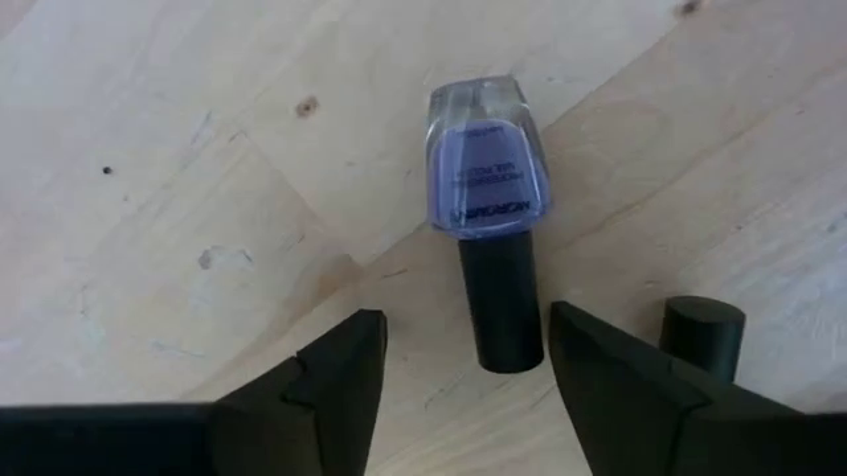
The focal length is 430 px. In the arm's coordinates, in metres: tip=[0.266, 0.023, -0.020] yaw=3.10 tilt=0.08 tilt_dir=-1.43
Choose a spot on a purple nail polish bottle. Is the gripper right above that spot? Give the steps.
Purple nail polish bottle: pixel (482, 158)
Spot straight below the gripper: (466, 317)
Gap right in the image ≈ 0.000 m
Gap up in the image ≈ 0.042 m
Image right, in the arm's axes = (cos(yaw), sin(yaw)) = (cos(3.10), sin(3.10)) = (-0.999, 0.042)
Image up, in the arm's axes = (-sin(yaw), cos(yaw)) = (-0.042, -0.999)
Move = gap right × image right + gap up × image up = 0.000 × (-0.999, 0.042) + 0.042 × (-0.042, -0.999) = (-0.002, -0.042) m
Target = tip + move = (0.266, 0.023) + (-0.002, -0.042) = (0.264, -0.019) m
Distance to move = √((-0.002)² + (-0.042)²) = 0.042 m
Lined up (within 0.02 m)? 0.042 ≥ 0.02, so no
